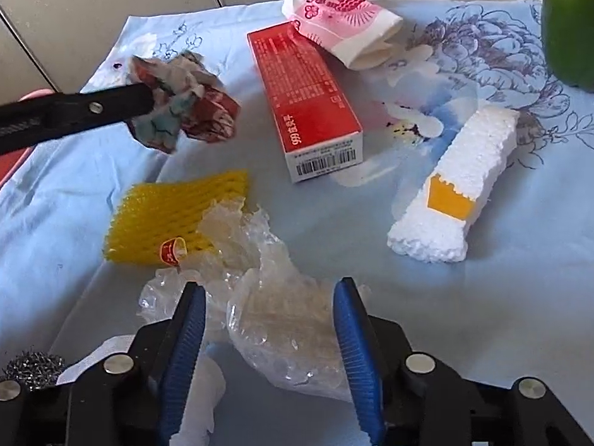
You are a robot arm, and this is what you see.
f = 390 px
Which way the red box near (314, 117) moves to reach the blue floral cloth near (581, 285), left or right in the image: right.
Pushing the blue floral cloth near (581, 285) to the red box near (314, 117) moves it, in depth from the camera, farther
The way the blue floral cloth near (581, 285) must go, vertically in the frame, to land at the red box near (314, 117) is up.
